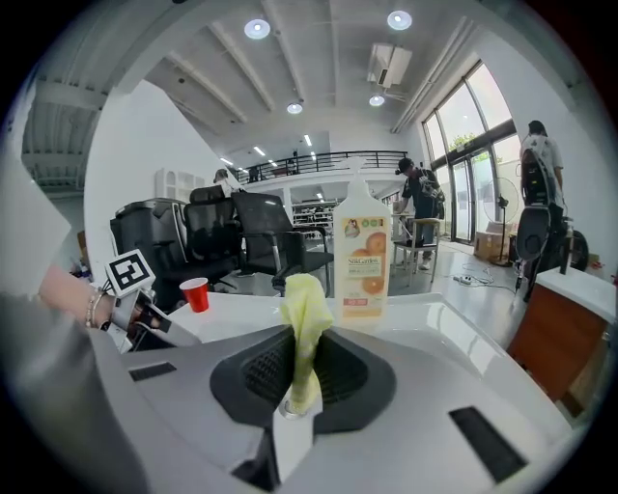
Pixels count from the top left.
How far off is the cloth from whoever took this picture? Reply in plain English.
0.09 metres from the camera.

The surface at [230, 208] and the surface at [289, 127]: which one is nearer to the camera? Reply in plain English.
The surface at [230, 208] is the nearer one.

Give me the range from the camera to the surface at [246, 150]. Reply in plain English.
I'd estimate 5.31 metres.

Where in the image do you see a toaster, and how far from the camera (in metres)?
I don't see the toaster anywhere in the frame.

